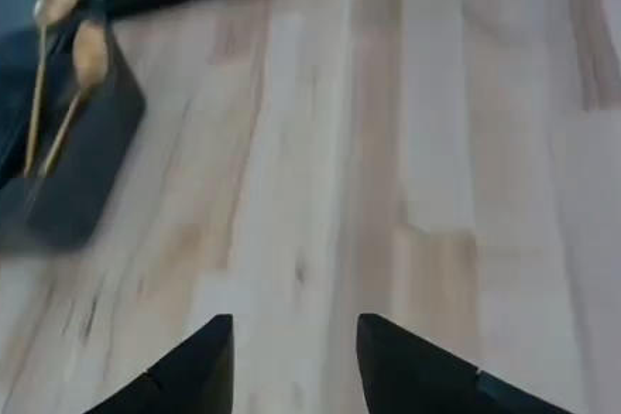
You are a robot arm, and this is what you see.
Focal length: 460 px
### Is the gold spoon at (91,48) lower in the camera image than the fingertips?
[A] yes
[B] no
[B]

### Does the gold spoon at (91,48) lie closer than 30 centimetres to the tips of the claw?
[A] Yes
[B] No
[B]

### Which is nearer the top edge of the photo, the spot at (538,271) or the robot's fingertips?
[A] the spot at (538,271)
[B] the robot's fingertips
[A]

